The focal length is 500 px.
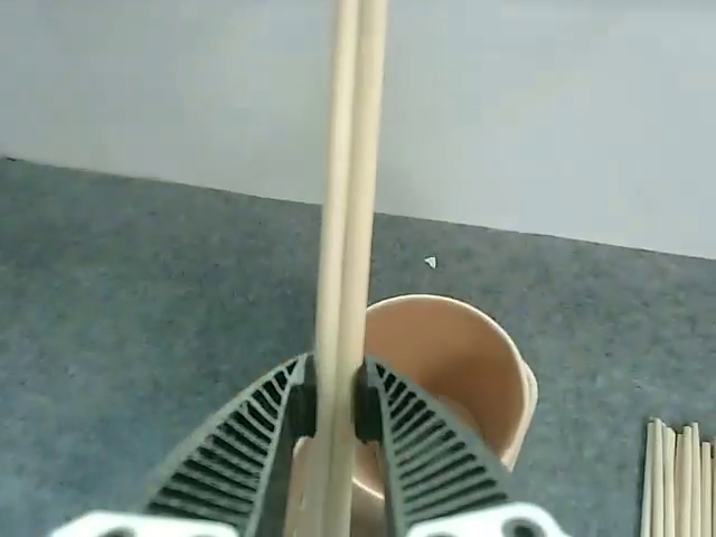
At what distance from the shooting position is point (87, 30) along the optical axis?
42.3 cm

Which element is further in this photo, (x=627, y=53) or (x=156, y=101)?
(x=156, y=101)

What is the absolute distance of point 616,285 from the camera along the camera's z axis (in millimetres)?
397

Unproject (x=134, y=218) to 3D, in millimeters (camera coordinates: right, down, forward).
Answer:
(-241, -51, 515)

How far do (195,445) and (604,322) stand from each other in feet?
1.163

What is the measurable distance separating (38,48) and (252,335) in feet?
1.079

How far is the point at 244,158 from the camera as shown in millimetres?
483

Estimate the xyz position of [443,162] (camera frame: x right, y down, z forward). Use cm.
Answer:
(5.9, -8.7, 41.3)

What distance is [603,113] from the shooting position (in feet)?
1.118

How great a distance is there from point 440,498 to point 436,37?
318 mm

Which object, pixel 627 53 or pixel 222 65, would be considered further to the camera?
pixel 222 65

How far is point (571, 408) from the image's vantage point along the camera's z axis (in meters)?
0.345

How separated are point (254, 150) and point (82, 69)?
17.0 cm

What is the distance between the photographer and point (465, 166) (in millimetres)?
409

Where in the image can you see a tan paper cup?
[459, 365]

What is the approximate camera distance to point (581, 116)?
348 millimetres

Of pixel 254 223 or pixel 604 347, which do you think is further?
pixel 254 223

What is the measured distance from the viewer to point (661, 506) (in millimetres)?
299
